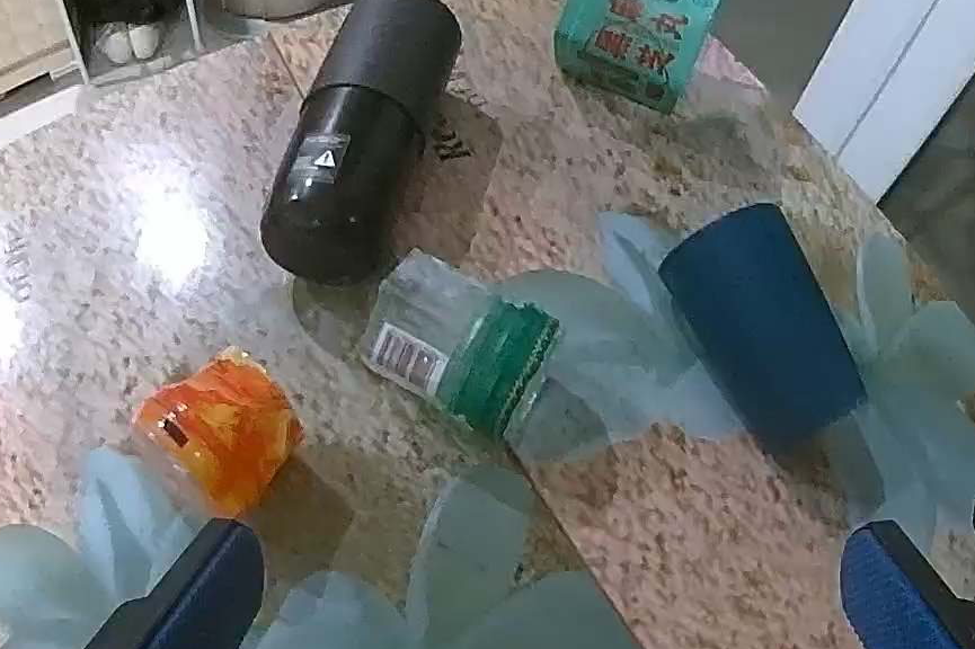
1. If the green packet at column 636, row 14 and the black cylinder at column 366, row 116 traded places in a tray, with the black cylinder at column 366, row 116 moving to where the green packet at column 636, row 14 is, which way in the image would the black cylinder at column 366, row 116 move, left or right?
right
2. To push the green lid at column 517, row 335 away from the black cylinder at column 366, row 116, which side of the green lid at column 517, row 335 does my hand go on, right or left, from the camera's view?
left
3. For a loop over y counting down from height-1 in top-left-origin pixel coordinates, which is reached first, the black cylinder at column 366, row 116 or the green packet at column 636, row 14?
the black cylinder
4. Is it false that the black cylinder at column 366, row 116 is smaller than the green lid at column 517, row 335 in real life?
yes
5. If the ratio of the length of the black cylinder at column 366, row 116 to the length of the green lid at column 517, row 335 were reported as greater than 1, would that be an error?
no
6. Suppose another picture is butted against this photo's left edge. Is the green packet at column 636, row 14 nearer that shared border than the opposite edge?
no
